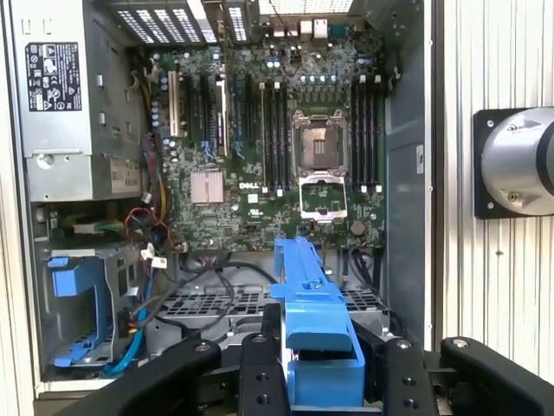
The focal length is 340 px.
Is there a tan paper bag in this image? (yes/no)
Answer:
no
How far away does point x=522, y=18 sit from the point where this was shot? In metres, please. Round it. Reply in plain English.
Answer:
Somewhere near 0.49m.
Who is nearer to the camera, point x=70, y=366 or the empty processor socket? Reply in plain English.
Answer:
Should be point x=70, y=366.
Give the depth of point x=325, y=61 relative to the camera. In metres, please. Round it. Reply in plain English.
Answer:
Roughly 0.47m.
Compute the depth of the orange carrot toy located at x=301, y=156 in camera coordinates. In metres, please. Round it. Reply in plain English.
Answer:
I'd need a view that shows the orange carrot toy, and this one doesn't.
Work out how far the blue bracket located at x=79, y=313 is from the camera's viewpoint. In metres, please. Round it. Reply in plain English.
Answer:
Approximately 0.41m.
